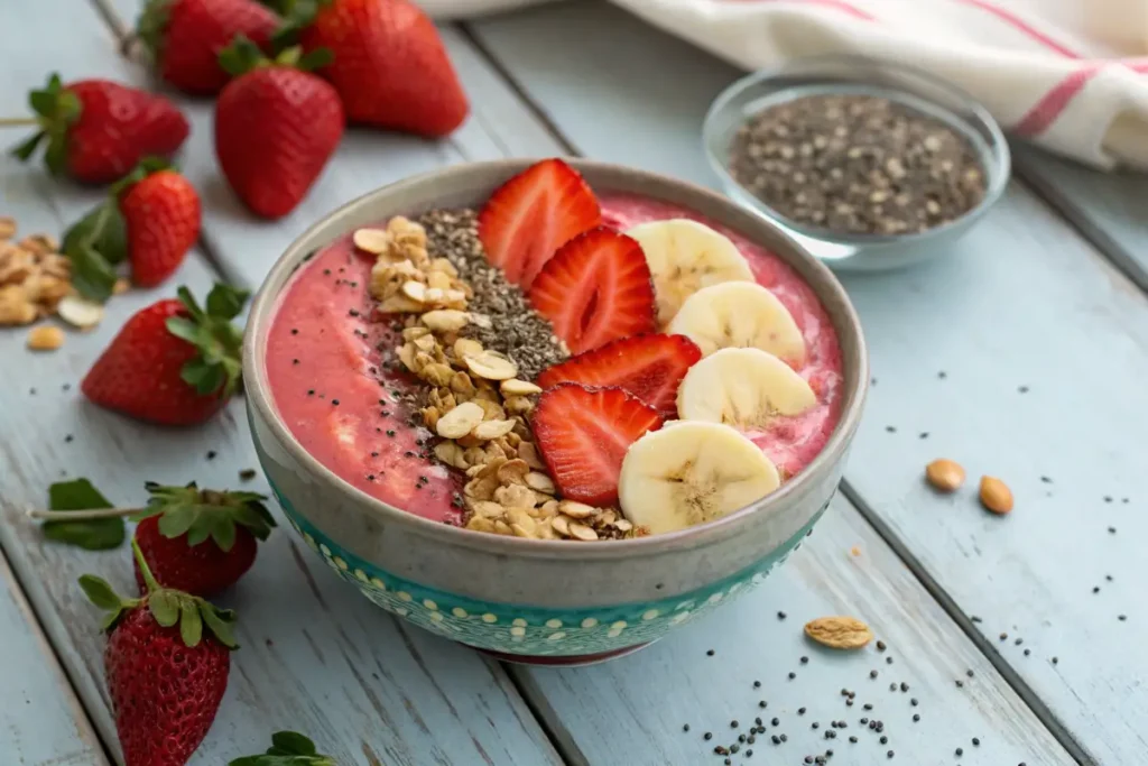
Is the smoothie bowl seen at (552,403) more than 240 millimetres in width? No.
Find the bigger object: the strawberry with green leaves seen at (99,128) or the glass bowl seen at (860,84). The glass bowl.
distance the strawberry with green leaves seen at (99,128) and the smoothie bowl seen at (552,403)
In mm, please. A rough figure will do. 194 millimetres.
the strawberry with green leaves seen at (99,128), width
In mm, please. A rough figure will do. 29 millimetres.
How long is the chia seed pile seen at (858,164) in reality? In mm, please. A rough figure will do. 73 millimetres.
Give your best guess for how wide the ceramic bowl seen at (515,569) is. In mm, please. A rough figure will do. 123 millimetres.
